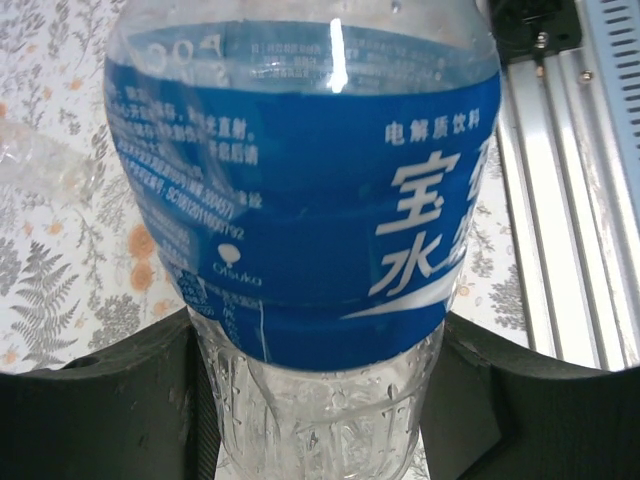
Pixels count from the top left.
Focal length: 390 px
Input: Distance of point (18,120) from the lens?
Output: The camera is separated from point (18,120) by 20.8 in.
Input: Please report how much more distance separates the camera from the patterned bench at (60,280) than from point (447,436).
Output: The depth gap between point (447,436) and the farther patterned bench at (60,280) is 14.3 in.
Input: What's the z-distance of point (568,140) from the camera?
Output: Measured from the camera, point (568,140) is 13.3 in away.
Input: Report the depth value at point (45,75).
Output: From the viewpoint of this photo, point (45,75) is 21.0 in away.
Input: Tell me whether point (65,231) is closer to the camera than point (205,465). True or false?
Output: False.
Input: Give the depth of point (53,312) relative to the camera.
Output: The range from the camera to point (53,312) is 17.5 in.
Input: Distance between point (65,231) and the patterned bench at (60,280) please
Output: The vector from point (65,231) to the patterned bench at (60,280) has a length of 2.3 in.
